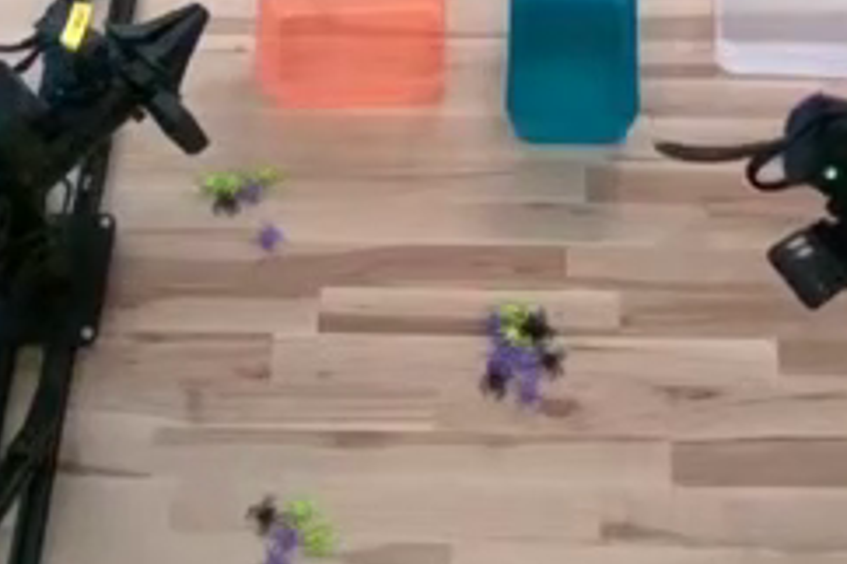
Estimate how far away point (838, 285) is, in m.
0.824
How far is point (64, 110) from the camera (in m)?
0.887
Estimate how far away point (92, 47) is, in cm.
85.5
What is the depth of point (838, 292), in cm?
82.5
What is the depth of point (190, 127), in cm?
88.3
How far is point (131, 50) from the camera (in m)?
0.937
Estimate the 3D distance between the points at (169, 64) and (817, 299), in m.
0.557
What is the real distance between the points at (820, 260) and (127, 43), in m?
0.582
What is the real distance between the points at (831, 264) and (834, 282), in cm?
1.4
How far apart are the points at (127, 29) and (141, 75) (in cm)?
4.9
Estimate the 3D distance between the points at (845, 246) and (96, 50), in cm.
59.3
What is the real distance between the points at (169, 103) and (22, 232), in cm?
17.2
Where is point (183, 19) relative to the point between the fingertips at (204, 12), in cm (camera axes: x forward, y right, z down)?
-1.1, -1.5, 0.7
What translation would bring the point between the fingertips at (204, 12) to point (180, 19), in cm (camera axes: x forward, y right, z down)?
-1.3, -1.7, 0.7
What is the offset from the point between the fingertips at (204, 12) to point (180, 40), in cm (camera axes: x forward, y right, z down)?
-2.7, -1.3, 2.6
